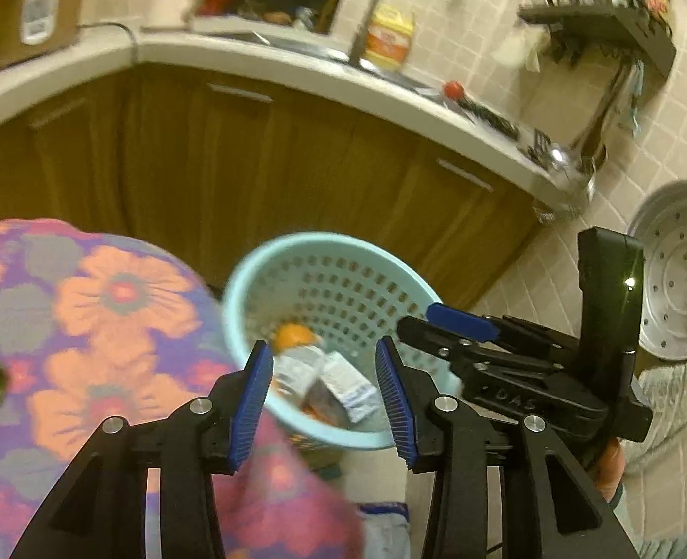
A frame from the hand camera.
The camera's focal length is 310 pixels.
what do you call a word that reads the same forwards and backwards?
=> a palindrome
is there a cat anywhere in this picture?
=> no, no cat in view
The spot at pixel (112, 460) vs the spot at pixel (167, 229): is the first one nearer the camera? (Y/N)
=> Y
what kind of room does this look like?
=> it looks like a kitchen with wooden cabinets and tiled walls.
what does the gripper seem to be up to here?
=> it seems to be putting things into or taking things out of a plastic basket.
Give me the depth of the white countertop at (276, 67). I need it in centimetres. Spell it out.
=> forty-seven centimetres
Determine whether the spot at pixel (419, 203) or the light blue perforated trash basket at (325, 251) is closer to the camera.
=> the light blue perforated trash basket at (325, 251)
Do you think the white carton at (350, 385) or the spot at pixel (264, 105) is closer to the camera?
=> the white carton at (350, 385)
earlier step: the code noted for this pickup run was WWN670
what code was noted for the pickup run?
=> WWN670
